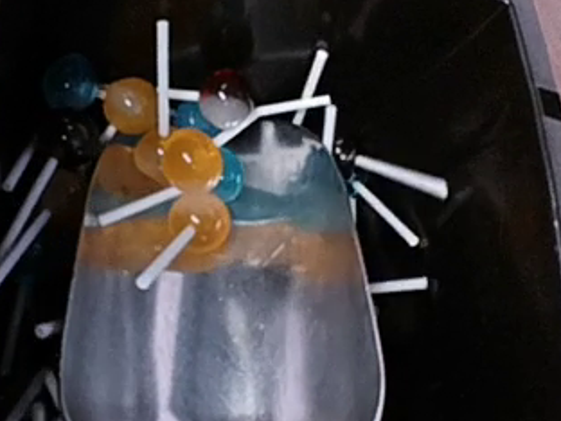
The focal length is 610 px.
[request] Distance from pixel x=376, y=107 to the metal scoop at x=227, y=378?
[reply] Close to 98 mm.
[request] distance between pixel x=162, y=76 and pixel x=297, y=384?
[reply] approx 86 mm
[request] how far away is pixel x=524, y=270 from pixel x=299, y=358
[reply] Around 55 mm, point to point.
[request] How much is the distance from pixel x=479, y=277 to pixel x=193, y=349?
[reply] The distance is about 71 mm.
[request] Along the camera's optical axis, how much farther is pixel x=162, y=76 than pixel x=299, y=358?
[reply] 36 mm farther.
